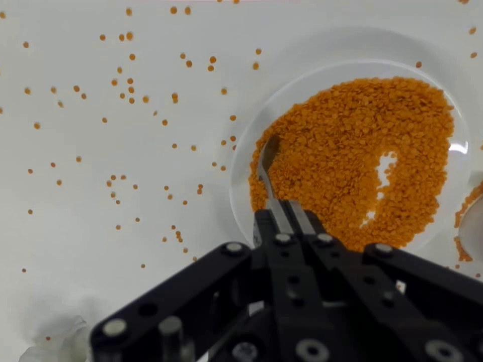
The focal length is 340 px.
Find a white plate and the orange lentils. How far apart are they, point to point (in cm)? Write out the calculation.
White plate: at (459, 168), depth ≈ 27.0 cm
Orange lentils: at (341, 126), depth ≈ 26.4 cm
Gap in the image plane ≈ 10.0 cm
Depth gap = 27.0 - 26.4 = 0.6 cm
Total distance = sqrt(gap in the image plane^2 + depth gap^2) = sqrt(10.0^2 + 0.6^2) = 10.0 cm
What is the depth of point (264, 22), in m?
0.245
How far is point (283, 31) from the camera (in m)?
0.247
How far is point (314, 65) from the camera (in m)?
0.256
